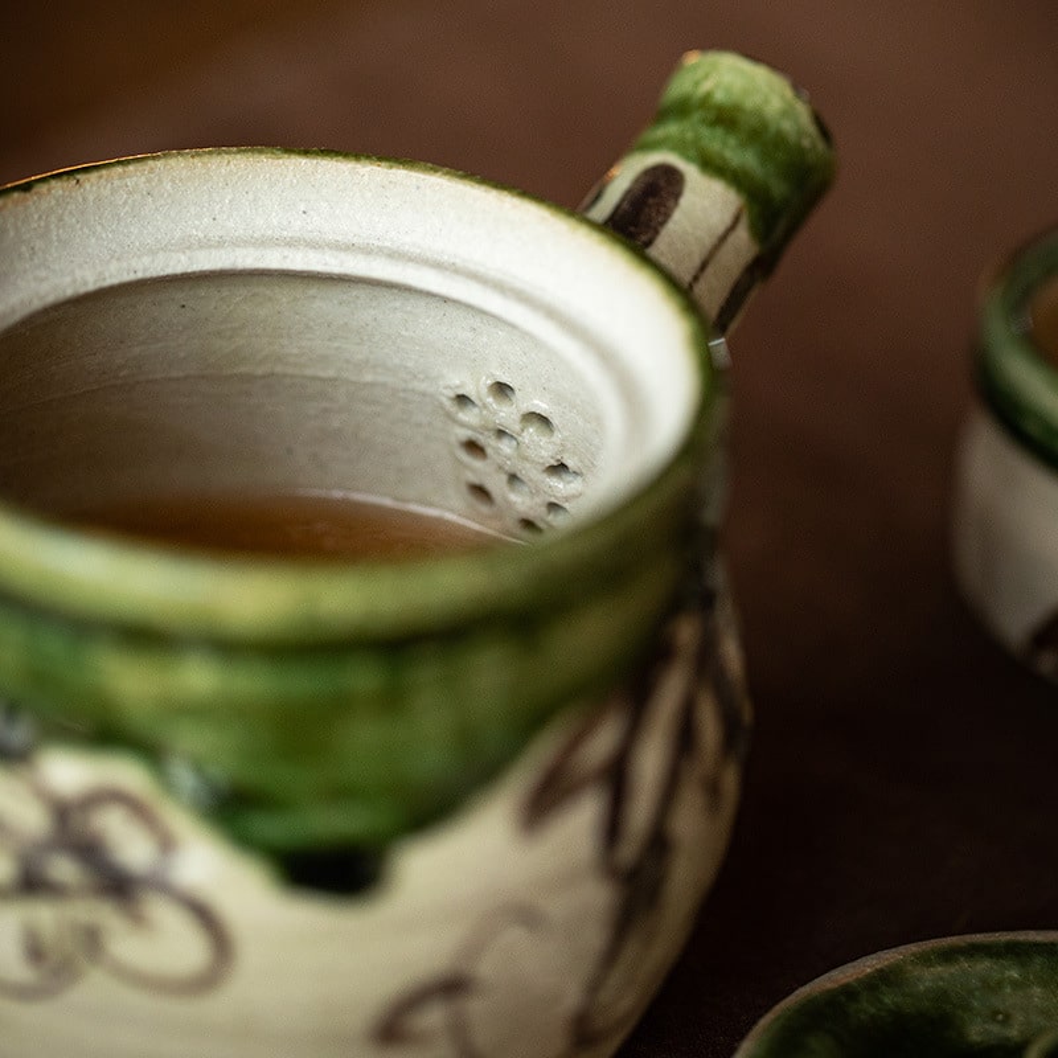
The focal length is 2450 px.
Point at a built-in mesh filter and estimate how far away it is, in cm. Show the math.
Location: (512, 458)
Opposite edges: (467, 384), (556, 527)
Size in the image = sqrt((556 - 467)^2 + (527 - 384)^2) = 168 px
Actual size ≈ 1.9 cm
Depth = focal length * actual size / size in the image = 2450 * 1.9 / 168 = 27.7 cm
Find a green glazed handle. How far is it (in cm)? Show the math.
Location: (720, 179)
Opposite edges: (680, 282), (765, 68)
Size in the image = sqrt((765 - 680)^2 + (282 - 68)^2) = 230 px
Actual size ≈ 2.7 cm
Depth = focal length * actual size / size in the image = 2450 * 2.7 / 230 = 28.8 cm
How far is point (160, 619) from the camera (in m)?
0.208
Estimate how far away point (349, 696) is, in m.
0.212
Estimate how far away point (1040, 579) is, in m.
0.331
